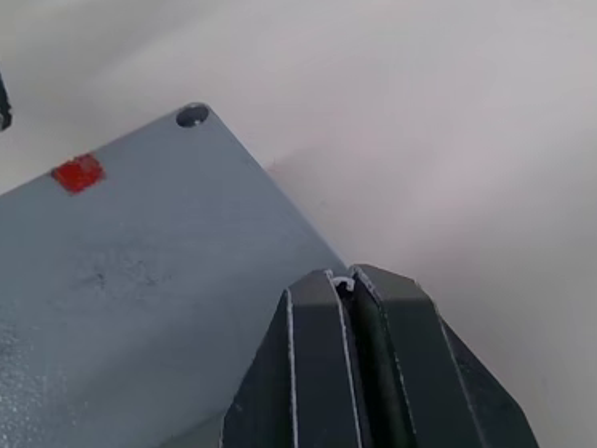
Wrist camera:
I want to know how far the spot at pixel <10, 351> is from the spot at pixel <399, 184>.
A: 11.8 cm B: 5.8 cm C: 2.9 cm D: 23.9 cm
Answer: A
Please tell me the depth of the spot at pixel <464, 352> as seen from the camera.
A: 4.5 cm B: 7.2 cm
Answer: B
The spot at pixel <290, 261> vs the spot at pixel <320, 314>, which is nearer the lens?
A: the spot at pixel <320, 314> B: the spot at pixel <290, 261>
Answer: A
Less than 10 cm from the camera: is that where the spot at pixel <484, 396> is?
A: Yes B: No
Answer: A
Guess how far the spot at pixel <72, 319> is from the lens.
A: 4.0 cm B: 11.1 cm C: 7.9 cm D: 5.6 cm
Answer: B
Need depth of the spot at pixel <10, 351> from the camera.
A: 10.8 cm B: 46.3 cm C: 22.3 cm D: 5.2 cm
Answer: A
